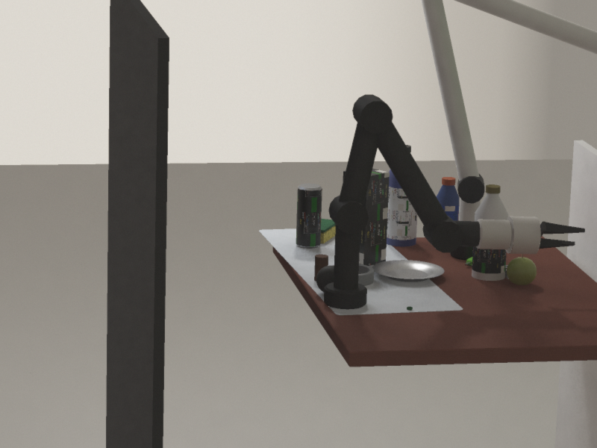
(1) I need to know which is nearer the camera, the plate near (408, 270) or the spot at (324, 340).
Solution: The plate near (408, 270).
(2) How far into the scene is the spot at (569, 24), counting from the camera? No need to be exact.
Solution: 4.5 m.
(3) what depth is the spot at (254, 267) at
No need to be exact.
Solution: 7.4 m.
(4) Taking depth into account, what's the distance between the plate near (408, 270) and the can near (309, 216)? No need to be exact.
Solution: 0.3 m.
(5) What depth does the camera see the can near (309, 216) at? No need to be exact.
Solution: 4.6 m.
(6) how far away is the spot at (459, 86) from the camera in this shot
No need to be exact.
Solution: 4.5 m.
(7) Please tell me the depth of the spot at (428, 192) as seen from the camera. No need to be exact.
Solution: 4.2 m.
